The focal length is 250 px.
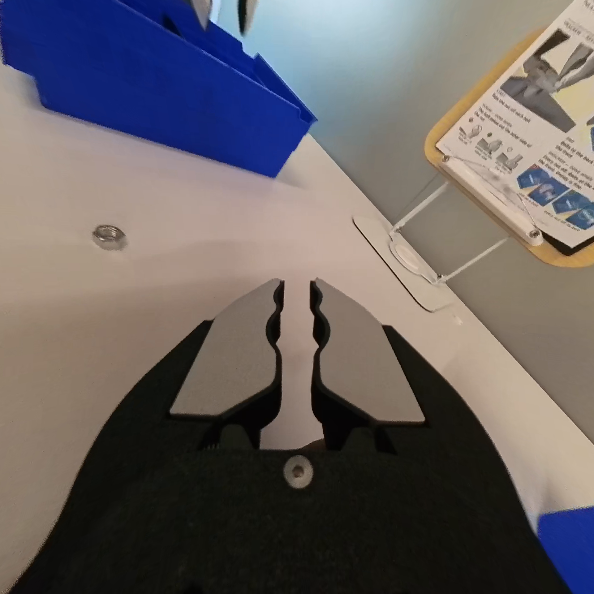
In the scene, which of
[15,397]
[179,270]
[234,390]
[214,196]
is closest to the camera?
[234,390]

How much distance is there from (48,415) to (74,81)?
0.897ft

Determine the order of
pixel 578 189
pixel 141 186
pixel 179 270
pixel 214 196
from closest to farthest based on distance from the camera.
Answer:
pixel 179 270 < pixel 141 186 < pixel 214 196 < pixel 578 189

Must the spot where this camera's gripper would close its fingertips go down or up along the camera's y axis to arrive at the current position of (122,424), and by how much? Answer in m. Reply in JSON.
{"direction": "down", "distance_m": 0.041}

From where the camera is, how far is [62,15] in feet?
0.603

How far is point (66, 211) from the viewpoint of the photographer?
0.570 ft

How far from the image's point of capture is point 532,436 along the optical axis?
0.329 m

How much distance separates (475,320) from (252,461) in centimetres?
56.9

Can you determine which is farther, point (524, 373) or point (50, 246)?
point (524, 373)

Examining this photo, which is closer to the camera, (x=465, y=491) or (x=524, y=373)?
(x=465, y=491)

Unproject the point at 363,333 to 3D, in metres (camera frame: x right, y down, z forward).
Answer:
(0.023, 0.013, 0.088)

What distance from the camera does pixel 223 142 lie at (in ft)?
1.027

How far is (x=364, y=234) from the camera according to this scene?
17.65 inches

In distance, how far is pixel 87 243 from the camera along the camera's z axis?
0.551 feet

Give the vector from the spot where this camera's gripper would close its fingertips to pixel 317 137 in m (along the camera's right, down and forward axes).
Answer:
(0.059, -0.442, 0.564)

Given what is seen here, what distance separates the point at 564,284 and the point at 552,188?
6.55 inches

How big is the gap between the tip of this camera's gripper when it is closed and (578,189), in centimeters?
46.6

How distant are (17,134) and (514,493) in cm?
33.6

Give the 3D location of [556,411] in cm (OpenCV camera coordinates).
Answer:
(44.0, 19.4, 42.3)

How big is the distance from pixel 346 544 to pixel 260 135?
380 millimetres

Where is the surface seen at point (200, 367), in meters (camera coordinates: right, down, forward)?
(-0.029, 0.021, 0.074)

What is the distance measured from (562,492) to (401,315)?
0.862ft

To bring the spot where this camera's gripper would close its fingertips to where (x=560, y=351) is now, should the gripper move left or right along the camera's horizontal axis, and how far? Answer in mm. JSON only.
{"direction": "right", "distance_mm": 460}

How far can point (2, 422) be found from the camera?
102 millimetres

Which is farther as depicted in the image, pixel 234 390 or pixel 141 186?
pixel 141 186

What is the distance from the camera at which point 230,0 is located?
84.7 cm

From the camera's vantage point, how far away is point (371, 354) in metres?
0.079
